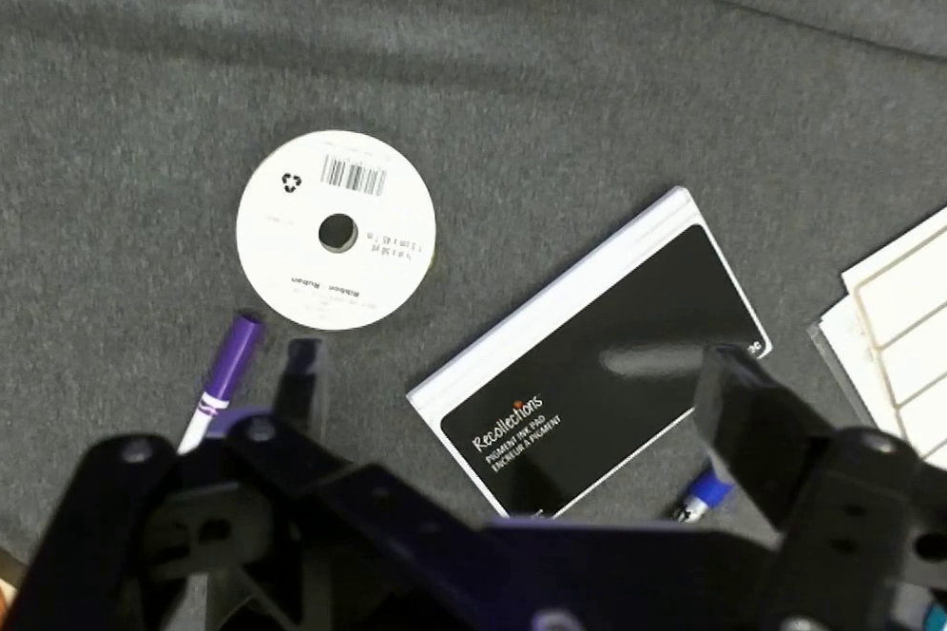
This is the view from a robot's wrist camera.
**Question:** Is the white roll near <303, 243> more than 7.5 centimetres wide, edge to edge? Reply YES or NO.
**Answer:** YES.

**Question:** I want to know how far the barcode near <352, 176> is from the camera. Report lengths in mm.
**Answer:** 346

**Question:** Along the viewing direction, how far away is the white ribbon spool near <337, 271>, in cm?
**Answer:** 35.8

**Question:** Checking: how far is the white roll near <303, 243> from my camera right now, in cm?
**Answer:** 35.1

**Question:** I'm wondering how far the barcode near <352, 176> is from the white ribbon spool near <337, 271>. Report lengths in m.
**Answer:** 0.049

